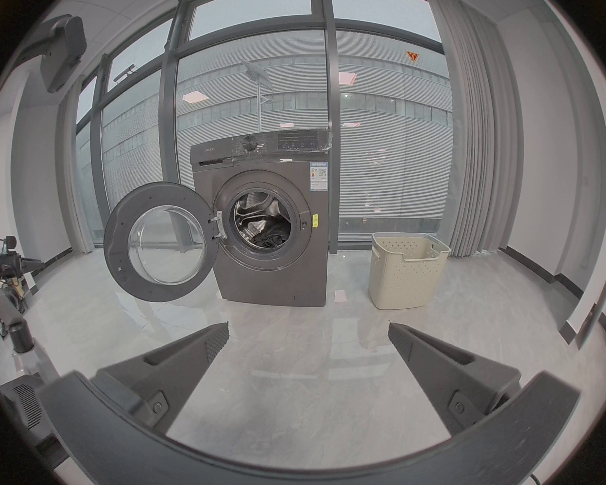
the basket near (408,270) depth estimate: 698 mm
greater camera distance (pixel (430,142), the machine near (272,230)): pixel (430,142)
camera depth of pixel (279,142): 562 mm
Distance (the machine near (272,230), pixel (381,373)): 792 mm
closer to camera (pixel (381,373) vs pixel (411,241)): pixel (381,373)
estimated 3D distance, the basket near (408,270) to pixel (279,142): 762 mm
